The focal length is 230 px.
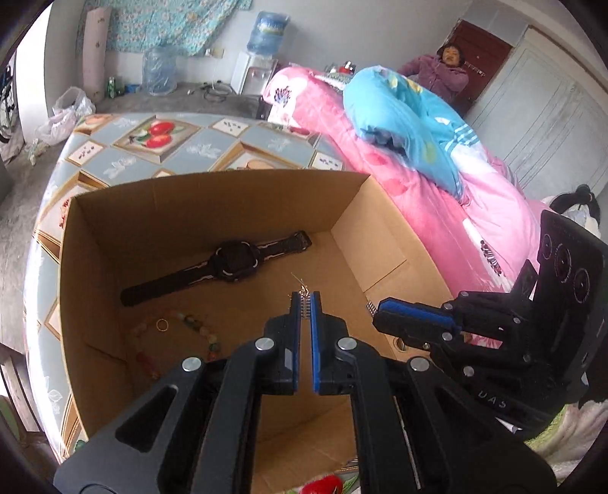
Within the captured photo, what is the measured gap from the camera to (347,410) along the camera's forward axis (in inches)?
7.90

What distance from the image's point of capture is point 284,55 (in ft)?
5.12

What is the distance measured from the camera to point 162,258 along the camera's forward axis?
0.717 feet

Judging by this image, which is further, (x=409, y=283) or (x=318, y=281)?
(x=318, y=281)

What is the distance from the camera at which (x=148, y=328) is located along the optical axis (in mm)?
177

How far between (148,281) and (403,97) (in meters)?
0.72

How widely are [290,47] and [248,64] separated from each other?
468 mm

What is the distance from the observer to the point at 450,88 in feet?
3.92

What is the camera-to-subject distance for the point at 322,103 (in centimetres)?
57.8

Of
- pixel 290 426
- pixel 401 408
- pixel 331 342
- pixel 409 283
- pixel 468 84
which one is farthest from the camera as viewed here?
pixel 468 84

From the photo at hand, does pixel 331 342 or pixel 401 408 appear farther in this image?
pixel 331 342

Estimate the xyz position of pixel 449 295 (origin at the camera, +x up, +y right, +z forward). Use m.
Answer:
(-0.052, 0.141, 0.193)

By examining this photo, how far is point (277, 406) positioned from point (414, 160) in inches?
21.53

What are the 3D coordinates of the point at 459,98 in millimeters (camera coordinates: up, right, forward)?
(1741, 1861, 1962)

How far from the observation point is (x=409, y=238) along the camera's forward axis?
0.745 feet

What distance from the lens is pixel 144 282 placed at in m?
0.20

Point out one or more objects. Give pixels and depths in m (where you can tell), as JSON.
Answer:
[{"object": "gold ring", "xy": [162, 325]}, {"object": "open cardboard box", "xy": [384, 224], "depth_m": 0.253}, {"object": "beaded bracelet", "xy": [190, 331]}, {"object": "black watch", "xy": [224, 264], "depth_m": 0.236}, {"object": "person", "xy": [445, 68], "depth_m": 1.101}]

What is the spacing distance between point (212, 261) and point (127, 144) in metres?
0.29
